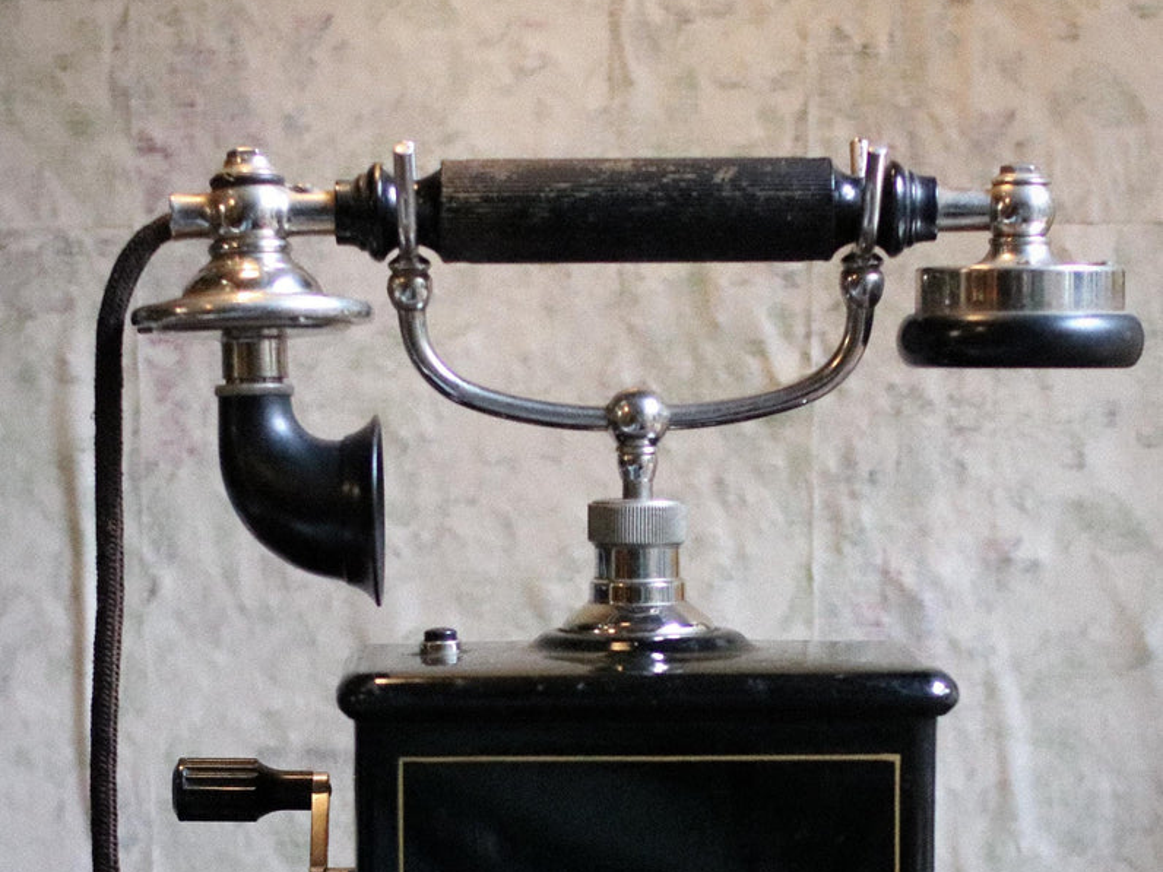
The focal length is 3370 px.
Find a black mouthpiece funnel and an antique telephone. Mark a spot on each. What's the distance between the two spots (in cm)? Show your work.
Black mouthpiece funnel: pixel (306, 487), depth ≈ 80.9 cm
Antique telephone: pixel (586, 868), depth ≈ 80.0 cm
Difference across the image ≈ 11.3 cm
Depth difference = 80.9 − 80.0 = 0.9 cm
Total distance = √(difference across the image² + depth difference²) = √(11.3² + 0.9²) = 11.3 cm
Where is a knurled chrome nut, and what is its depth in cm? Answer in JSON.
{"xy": [637, 520], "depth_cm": 81.3}
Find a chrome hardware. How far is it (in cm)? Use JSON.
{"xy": [598, 415], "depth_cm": 82.5}
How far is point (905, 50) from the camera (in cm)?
101.0
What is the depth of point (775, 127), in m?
1.015
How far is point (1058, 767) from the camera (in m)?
1.044
